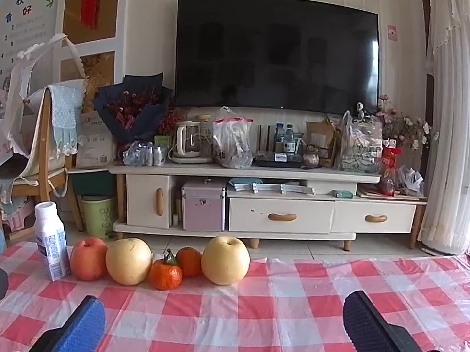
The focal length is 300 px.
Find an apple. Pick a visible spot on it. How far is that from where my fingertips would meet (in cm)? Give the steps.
Where the fingertips would meet: pixel (225, 295), depth ~ 12.9 cm
Apple: pixel (226, 256), depth ~ 46.2 cm
Ahead = object depth - fingertip depth = 46.2 - 12.9 = 33.3 cm
Right of the fingertips ~ 0.4 cm
Down from the fingertips ~ 3.2 cm
Distance = sqrt(ahead**2 + right**2 + down**2) = sqrt(33.3**2 + 0.4**2 + 3.2**2) = 33.5 cm
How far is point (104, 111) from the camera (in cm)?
145.4
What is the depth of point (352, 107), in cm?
156.8
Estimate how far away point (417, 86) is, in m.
1.514
